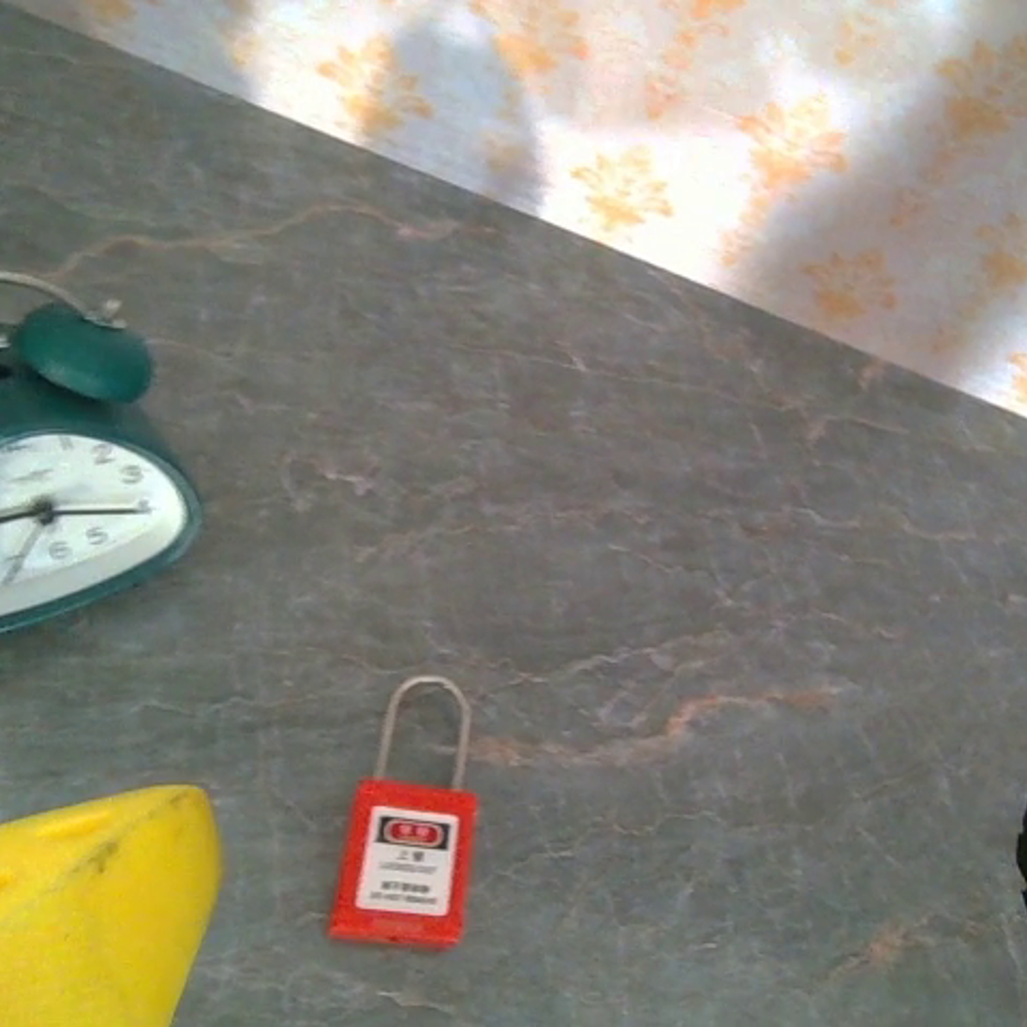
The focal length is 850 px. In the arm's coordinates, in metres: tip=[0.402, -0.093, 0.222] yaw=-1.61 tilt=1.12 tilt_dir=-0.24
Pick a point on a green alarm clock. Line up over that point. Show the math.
Green alarm clock: pixel (63, 502)
Spot straight below the gripper: (360, 1013)
Error right in the image ~ -0.118 m
Error up in the image ~ 0.127 m
Image right, in the arm's axes = (cos(yaw), sin(yaw)) = (cos(-1.61), sin(-1.61)) = (-0.039, -0.999)
Image up, in the arm's axes = (-sin(yaw), cos(yaw)) = (0.999, -0.039)
Move = error right * image right + error up * image up = -0.118 * (-0.039, -0.999) + 0.127 * (0.999, -0.039) = (0.131, 0.113) m
Goal = tip + move = (0.402, -0.093) + (0.131, 0.113) = (0.533, 0.020) m
Distance to move = sqrt(0.131**2 + 0.113**2) = 0.173 m
Already lined up (within 0.02 m)? 0.173 >= 0.02, so no
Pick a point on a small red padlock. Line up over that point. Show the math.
Small red padlock: pixel (406, 862)
Spot straight below the gripper: (360, 1013)
Error right in the image ~ 0.004 m
Error up in the image ~ 0.039 m
Image right, in the arm's axes = (cos(yaw), sin(yaw)) = (cos(-1.61), sin(-1.61)) = (-0.039, -0.999)
Image up, in the arm's axes = (-sin(yaw), cos(yaw)) = (0.999, -0.039)
Move = error right * image right + error up * image up = 0.004 * (-0.039, -0.999) + 0.039 * (0.999, -0.039) = (0.039, -0.006) m
Goal = tip + move = (0.402, -0.093) + (0.039, -0.006) = (0.441, -0.099) m
Distance to move = sqrt(0.039**2 + (-0.006)**2) = 0.039 m
Already lined up (within 0.02 m)? 0.039 >= 0.02, so no
